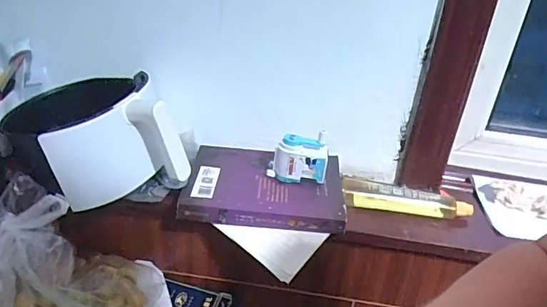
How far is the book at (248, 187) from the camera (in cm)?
71.4
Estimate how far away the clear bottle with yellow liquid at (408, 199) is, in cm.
70.6
